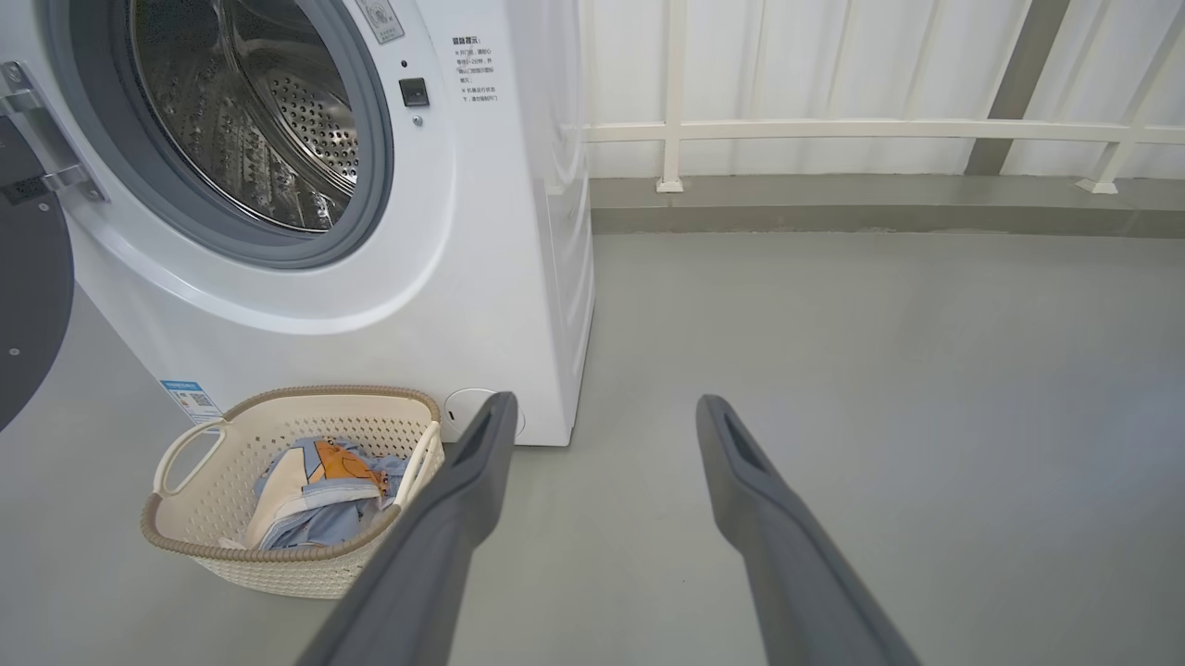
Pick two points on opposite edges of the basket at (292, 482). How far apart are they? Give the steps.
True span ≈ 23.5 cm
Edges: (284, 593), (300, 388)
Span in pixels = √((300 − 284)² + (593 − 388)²) = 206 px
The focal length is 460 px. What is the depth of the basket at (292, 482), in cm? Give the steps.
Depth = focal length × true span / span in pixels = 460 × 23.5 / 206 = 52.5 cm
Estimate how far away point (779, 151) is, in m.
1.23
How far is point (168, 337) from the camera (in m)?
0.56
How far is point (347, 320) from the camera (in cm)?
52.3
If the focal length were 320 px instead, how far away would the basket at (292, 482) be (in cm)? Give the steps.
Depth = focal length × true span / span in pixels = 320 × 23.5 / 206 = 36.5 cm
